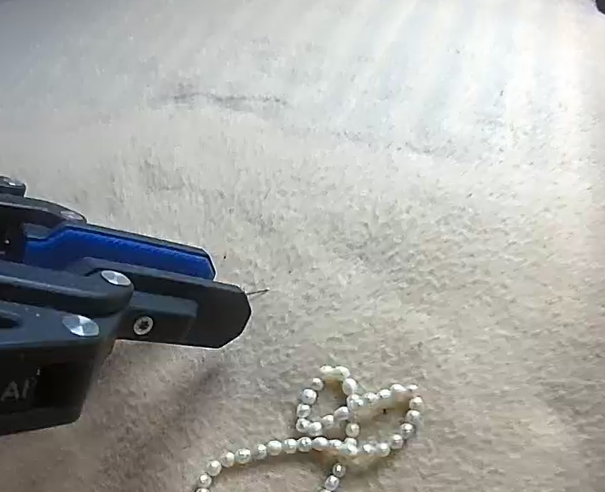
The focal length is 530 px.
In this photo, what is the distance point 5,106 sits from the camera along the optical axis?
281 mm

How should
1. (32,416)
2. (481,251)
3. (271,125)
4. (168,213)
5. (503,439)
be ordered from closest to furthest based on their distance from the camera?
(32,416) < (503,439) < (481,251) < (168,213) < (271,125)

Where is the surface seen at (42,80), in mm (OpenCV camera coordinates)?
(-156, -112, 288)

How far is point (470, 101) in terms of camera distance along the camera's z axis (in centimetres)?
21.2

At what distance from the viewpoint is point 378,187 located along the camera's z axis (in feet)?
0.615

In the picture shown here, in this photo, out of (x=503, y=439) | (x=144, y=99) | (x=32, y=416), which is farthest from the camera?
(x=144, y=99)

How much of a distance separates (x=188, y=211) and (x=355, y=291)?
7.2 cm

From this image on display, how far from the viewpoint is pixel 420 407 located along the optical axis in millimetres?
138

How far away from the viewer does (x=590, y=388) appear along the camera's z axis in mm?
134

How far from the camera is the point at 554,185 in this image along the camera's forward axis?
179 millimetres

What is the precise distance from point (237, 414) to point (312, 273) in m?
0.051

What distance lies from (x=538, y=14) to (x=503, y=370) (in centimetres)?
22.1

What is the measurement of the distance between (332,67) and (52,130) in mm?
143

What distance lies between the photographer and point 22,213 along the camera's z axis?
0.419ft

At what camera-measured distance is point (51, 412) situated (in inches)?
3.34

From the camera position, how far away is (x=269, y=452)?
137 millimetres

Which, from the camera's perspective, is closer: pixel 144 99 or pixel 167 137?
pixel 167 137

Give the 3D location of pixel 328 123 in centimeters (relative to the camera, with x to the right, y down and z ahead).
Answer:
(1.0, -5.1, 21.3)

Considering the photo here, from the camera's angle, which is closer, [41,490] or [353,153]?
[41,490]

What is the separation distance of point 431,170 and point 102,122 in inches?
6.15

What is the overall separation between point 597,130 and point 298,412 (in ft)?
0.555

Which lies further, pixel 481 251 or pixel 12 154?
pixel 12 154

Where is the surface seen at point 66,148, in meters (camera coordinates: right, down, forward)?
(-0.112, -0.053, 0.237)
